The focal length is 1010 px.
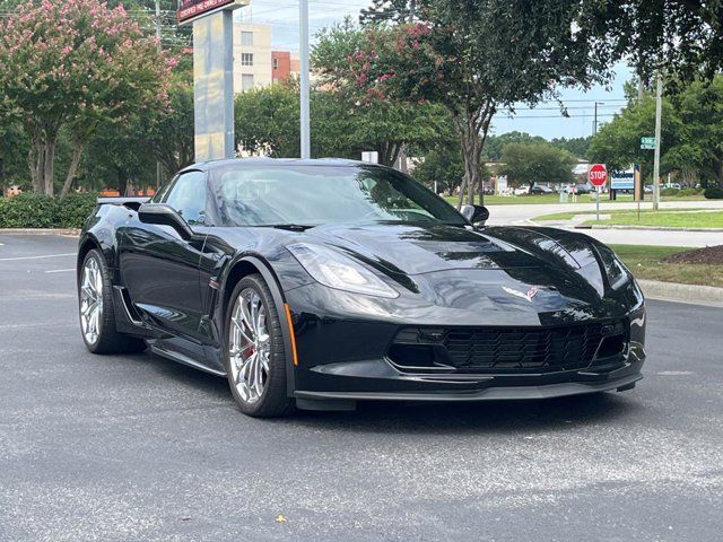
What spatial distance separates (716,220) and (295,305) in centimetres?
3023

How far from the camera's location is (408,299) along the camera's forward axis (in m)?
4.74

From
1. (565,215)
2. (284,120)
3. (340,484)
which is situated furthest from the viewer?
(284,120)

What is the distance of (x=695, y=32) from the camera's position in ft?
49.5

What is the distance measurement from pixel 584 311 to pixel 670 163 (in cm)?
6487

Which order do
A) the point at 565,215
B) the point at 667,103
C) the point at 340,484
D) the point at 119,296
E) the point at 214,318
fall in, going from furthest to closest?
the point at 667,103 > the point at 565,215 > the point at 119,296 > the point at 214,318 > the point at 340,484

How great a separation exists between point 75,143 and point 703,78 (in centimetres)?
2418

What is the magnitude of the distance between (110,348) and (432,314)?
3.33m

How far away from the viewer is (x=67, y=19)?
31.2 m

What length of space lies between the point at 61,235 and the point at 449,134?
24.0 metres

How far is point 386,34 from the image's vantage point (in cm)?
2967

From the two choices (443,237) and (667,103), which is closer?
(443,237)

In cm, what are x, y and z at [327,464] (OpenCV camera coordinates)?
(-15, 83, 432)

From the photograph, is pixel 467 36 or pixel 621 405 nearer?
pixel 621 405

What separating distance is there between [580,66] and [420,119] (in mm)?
32077

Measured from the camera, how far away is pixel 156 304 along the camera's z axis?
252 inches

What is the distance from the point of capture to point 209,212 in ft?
19.9

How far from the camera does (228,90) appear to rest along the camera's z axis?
21.6 metres

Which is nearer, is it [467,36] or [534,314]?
[534,314]

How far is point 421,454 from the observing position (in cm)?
448

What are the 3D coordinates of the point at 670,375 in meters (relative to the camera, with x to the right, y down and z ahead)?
(1.98, 0.67, 6.46)

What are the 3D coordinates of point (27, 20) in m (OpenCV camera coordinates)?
(-10.16, -7.61, 30.75)

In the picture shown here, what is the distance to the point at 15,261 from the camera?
17.5 meters
